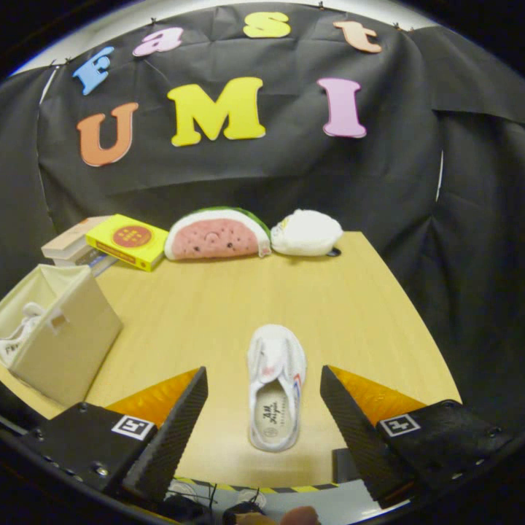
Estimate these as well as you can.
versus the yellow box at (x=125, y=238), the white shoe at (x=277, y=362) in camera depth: closer
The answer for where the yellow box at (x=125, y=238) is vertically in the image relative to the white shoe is up.
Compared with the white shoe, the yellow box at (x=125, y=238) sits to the left in the photo.
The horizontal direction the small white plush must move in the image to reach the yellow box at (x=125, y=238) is left.
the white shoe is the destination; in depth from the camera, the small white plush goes closer
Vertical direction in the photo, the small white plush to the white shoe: down.
